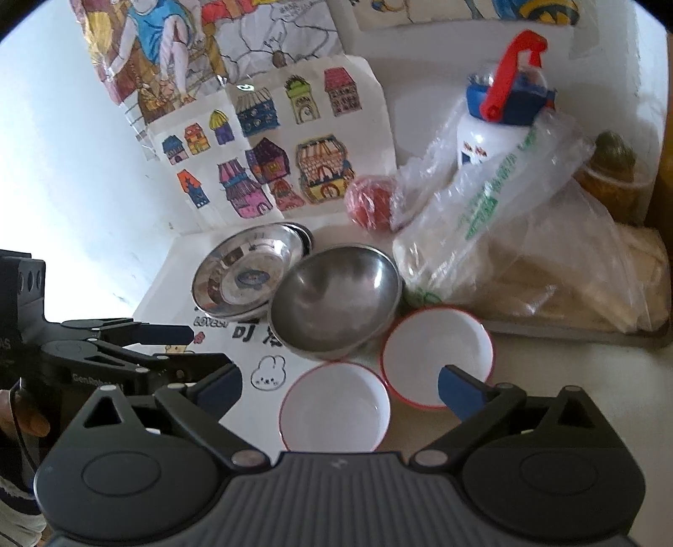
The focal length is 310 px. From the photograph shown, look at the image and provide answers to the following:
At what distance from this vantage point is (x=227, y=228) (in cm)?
52.0

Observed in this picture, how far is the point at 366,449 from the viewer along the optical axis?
0.223 metres

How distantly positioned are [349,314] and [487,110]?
0.219 meters

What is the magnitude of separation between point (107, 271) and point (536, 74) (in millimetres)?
1095

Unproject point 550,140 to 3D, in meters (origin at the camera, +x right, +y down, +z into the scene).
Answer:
(0.139, -0.100, 0.153)

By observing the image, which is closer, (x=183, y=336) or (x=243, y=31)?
(x=183, y=336)

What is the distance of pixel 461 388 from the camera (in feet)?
0.331

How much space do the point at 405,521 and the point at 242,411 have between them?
0.275m

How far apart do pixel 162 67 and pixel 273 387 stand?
17.55 inches

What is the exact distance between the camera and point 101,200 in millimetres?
536

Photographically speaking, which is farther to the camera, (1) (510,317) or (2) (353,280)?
(2) (353,280)

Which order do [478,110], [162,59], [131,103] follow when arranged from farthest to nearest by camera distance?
[131,103] → [162,59] → [478,110]

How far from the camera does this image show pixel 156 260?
667mm

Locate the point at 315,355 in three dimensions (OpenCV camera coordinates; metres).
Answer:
(-0.020, 0.051, 0.241)

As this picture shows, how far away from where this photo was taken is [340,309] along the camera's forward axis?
0.279 metres

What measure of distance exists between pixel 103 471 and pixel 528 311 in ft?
0.900

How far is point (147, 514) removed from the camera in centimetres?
3.3

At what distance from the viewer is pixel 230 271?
1.349 feet

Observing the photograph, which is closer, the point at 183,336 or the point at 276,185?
the point at 183,336

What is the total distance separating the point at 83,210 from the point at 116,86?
41.8 centimetres

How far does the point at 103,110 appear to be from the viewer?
13.88 inches

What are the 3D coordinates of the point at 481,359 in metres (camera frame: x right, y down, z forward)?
(0.108, 0.052, 0.216)

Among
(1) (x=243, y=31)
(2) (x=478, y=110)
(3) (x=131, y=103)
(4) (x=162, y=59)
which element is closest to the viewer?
(2) (x=478, y=110)
